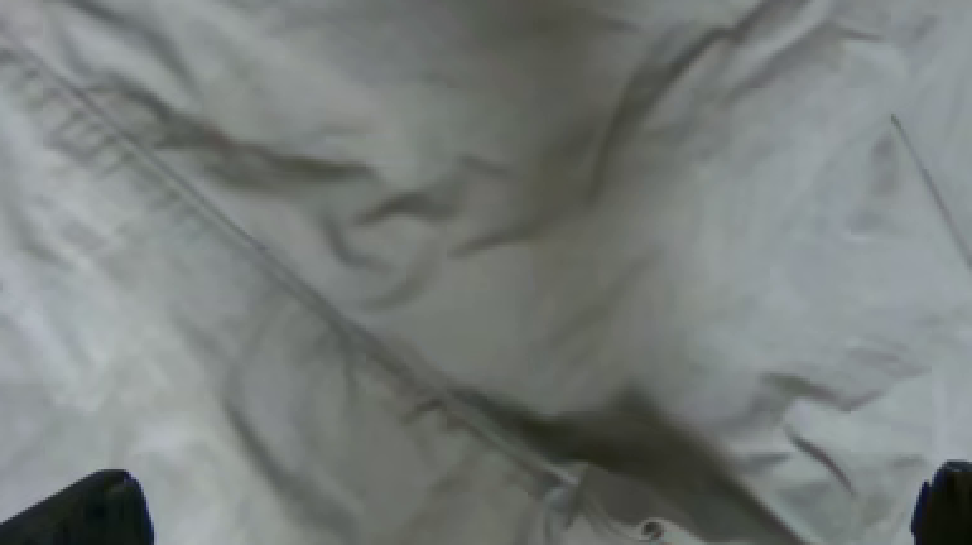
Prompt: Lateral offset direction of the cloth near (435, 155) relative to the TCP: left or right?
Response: Should be left.

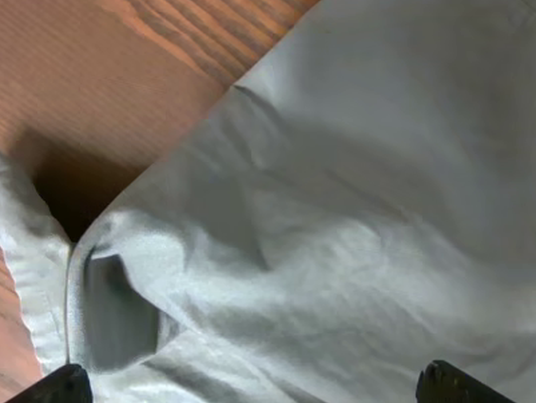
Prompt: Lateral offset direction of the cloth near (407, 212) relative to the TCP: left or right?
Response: Should be right.

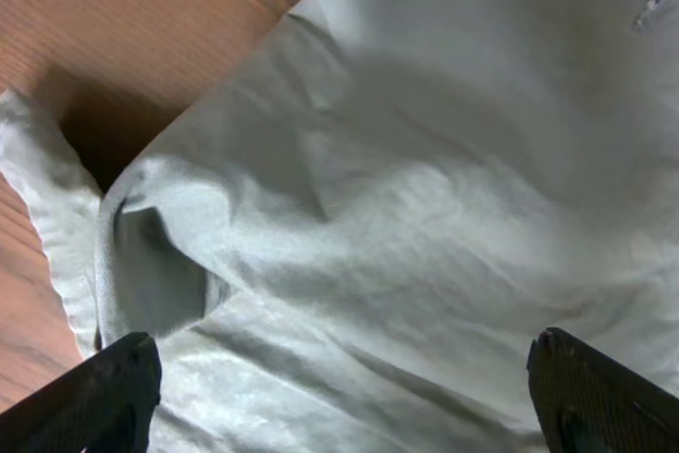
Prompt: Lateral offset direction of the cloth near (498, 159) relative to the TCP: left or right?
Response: Should be right.

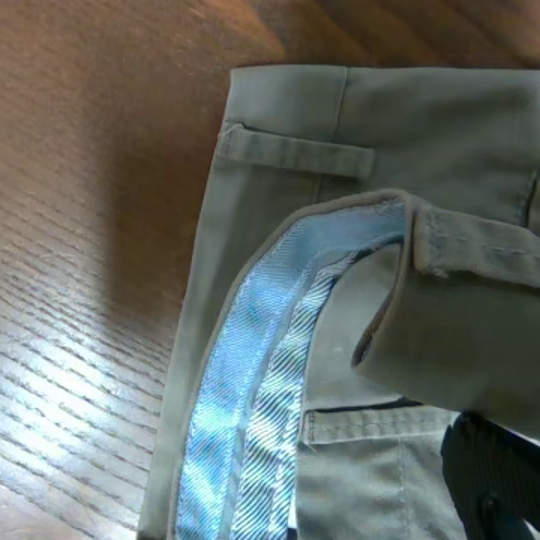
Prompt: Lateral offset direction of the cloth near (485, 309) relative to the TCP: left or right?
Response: Should be right.

